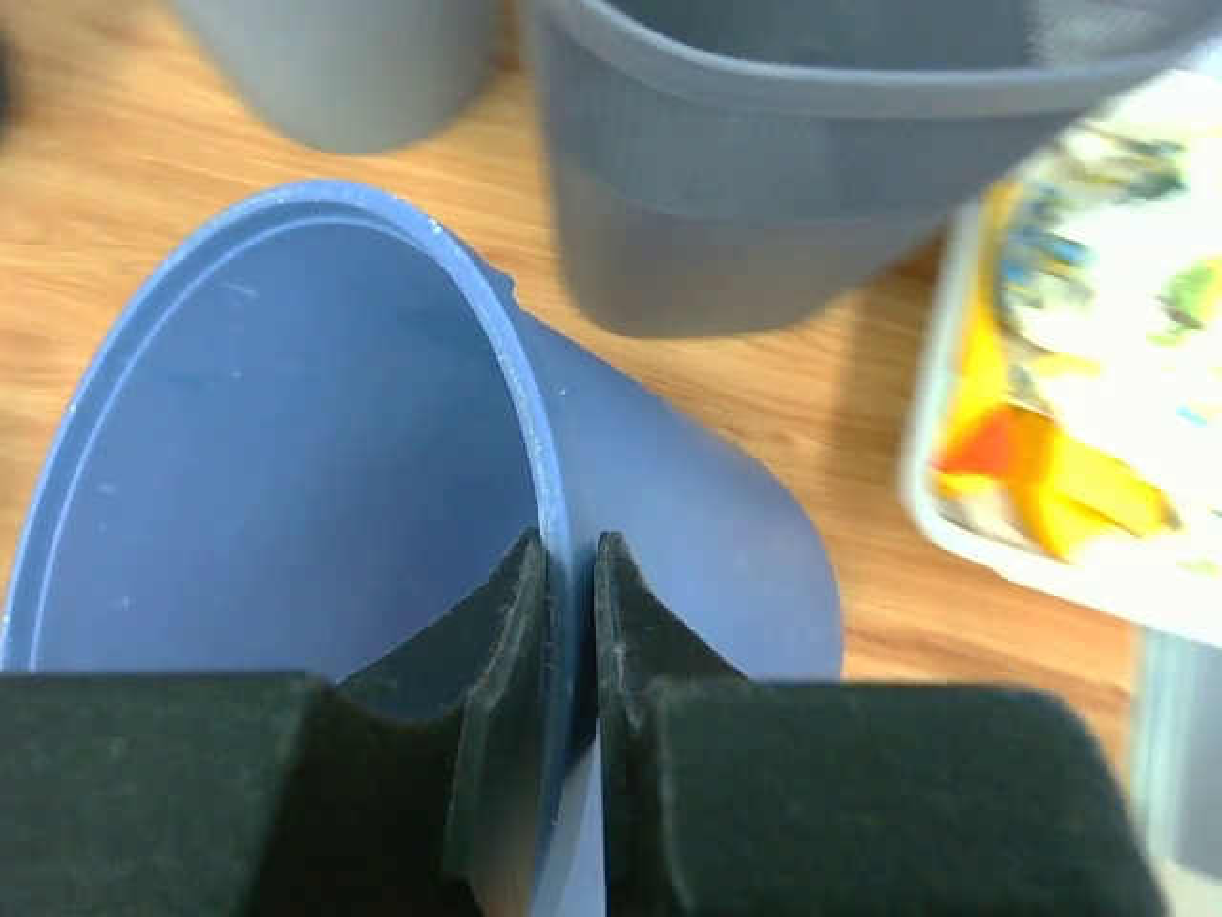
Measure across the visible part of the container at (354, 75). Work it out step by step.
Physical size ~ 16.2 cm
Edge pixels: (226, 76), (487, 76)
Apparent size = 487 - 226 = 261 px
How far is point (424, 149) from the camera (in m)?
0.509
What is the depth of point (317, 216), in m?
0.185
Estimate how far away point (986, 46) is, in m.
0.353
